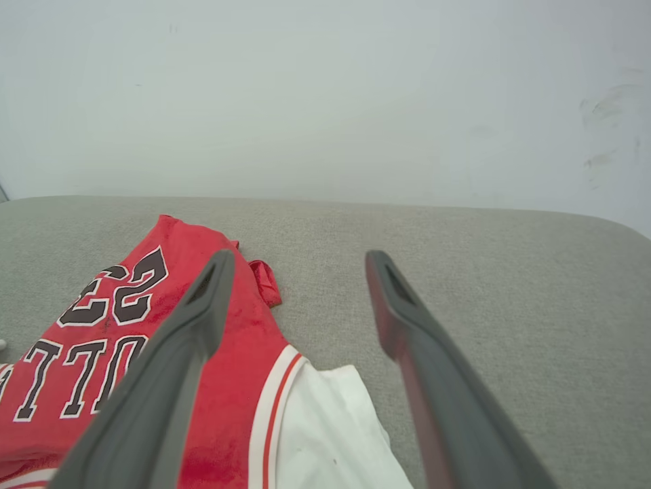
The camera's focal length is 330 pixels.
Input: please estimate depth for the spot at pixel (224, 125)
(in cm) Tell me briefly.
Output: Estimated at 64.7 cm.
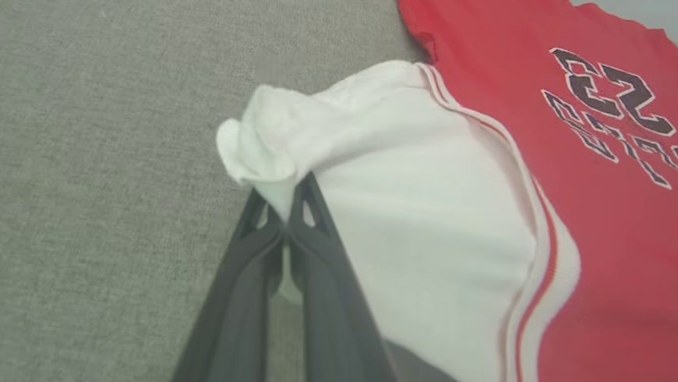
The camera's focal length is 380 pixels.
Input: please estimate depth for the spot at pixel (456, 37)
(in cm) Tell me briefly.
Output: Estimated at 27.7 cm.
